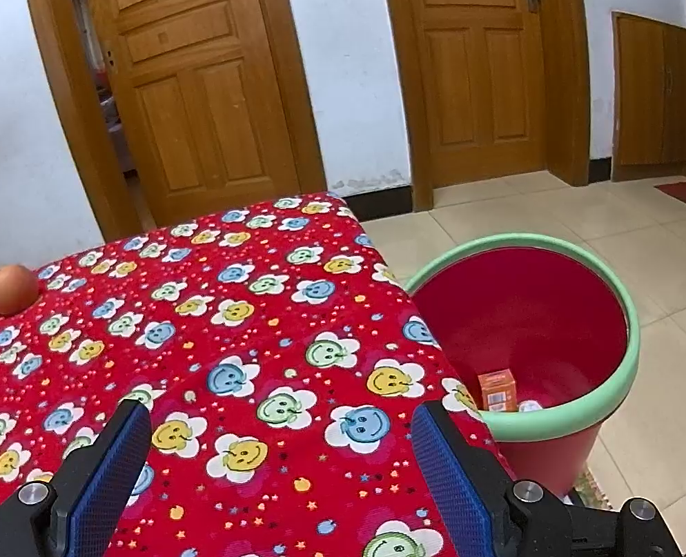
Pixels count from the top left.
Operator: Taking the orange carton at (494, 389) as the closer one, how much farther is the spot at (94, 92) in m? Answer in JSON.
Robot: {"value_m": 0.97}
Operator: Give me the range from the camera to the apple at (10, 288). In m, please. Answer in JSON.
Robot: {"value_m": 0.41}
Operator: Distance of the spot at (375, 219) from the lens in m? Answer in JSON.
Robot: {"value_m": 1.78}
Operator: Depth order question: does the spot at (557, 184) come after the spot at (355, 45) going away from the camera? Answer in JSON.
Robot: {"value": true}
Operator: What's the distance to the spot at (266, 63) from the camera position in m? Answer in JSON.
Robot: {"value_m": 1.56}
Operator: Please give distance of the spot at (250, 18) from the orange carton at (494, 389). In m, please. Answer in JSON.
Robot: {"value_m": 1.62}
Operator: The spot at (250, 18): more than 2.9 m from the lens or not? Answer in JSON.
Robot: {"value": false}
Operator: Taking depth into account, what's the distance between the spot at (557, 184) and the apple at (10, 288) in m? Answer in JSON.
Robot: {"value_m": 2.16}
